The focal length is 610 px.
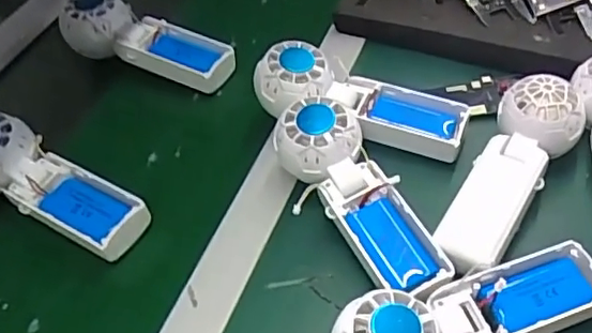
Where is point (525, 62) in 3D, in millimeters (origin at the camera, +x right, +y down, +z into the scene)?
(203, -92, 524)

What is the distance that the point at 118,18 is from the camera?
604mm

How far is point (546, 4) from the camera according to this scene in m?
0.552

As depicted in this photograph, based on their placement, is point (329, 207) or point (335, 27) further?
point (335, 27)

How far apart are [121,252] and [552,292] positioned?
301 millimetres

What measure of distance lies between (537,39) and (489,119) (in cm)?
11.5

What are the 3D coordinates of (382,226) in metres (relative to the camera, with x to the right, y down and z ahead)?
(0.059, 0.041, 0.411)

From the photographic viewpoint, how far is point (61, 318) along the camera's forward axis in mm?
444

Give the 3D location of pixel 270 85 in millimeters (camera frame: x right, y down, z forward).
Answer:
(-18, -63, 485)

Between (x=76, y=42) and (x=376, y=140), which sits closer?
(x=376, y=140)

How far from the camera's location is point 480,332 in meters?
0.349

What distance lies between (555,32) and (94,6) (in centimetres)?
42.9

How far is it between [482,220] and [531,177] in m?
0.051

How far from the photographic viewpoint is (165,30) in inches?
23.64

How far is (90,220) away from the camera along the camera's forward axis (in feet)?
1.533

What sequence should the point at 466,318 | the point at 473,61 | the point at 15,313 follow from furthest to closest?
the point at 473,61 > the point at 15,313 > the point at 466,318

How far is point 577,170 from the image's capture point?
44.6cm

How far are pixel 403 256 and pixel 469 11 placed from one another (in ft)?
0.949

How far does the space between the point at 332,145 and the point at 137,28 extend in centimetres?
27.0

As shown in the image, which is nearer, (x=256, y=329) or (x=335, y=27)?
(x=256, y=329)

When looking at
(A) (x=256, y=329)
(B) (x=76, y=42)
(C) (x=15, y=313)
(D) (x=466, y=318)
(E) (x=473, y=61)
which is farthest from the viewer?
(B) (x=76, y=42)

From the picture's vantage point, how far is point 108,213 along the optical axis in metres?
0.469

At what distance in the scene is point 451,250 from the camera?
39.2 cm
